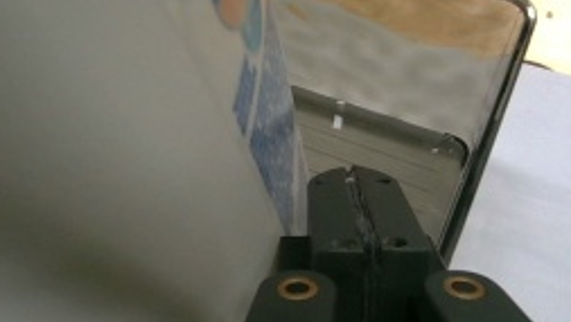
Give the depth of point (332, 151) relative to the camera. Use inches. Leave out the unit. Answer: 8.4
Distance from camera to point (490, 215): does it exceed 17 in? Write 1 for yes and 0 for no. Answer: 0
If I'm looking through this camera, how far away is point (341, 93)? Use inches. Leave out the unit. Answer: 8.7
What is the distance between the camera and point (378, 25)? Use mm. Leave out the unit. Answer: 182
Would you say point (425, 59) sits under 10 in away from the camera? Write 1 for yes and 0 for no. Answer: 1
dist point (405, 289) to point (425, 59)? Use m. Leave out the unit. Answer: 0.124
